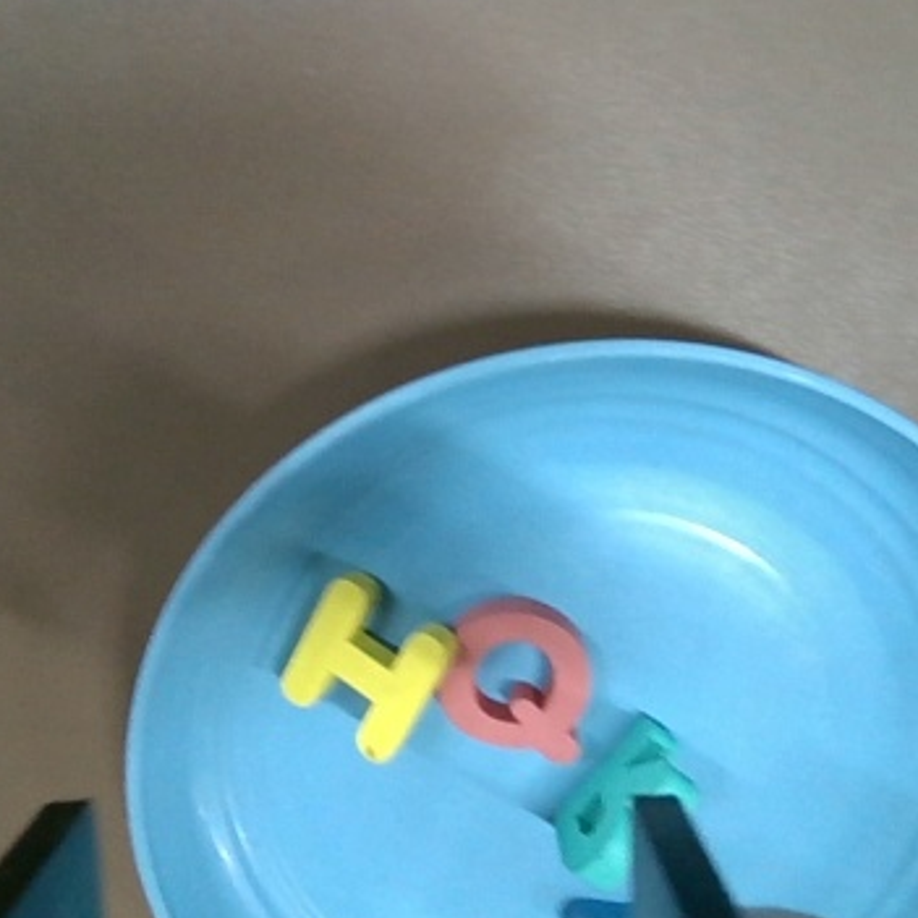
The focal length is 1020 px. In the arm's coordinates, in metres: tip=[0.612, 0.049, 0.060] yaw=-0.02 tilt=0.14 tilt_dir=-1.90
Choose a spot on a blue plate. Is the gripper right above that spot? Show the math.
Blue plate: pixel (796, 584)
Spot straight below the gripper: (386, 690)
Gap right in the picture ≈ 0.087 m
Gap up in the picture ≈ 0.018 m
Picture right, in the arm's axes = (cos(yaw), sin(yaw)) = (cos(-0.02), sin(-0.02)) = (1.000, -0.020)
Picture up, in the arm's axes = (-sin(yaw), cos(yaw)) = (0.020, 1.000)
Move = gap right × picture right + gap up × picture up = 0.087 × (1.000, -0.020) + 0.018 × (0.020, 1.000) = (0.087, 0.016) m
Goal = tip + move = (0.612, 0.049) + (0.087, 0.016) = (0.699, 0.065) m
Length of the move = √(0.087² + 0.016²) = 0.088 m
Lined up (within 0.02 m)? 0.088 ≥ 0.02, so no
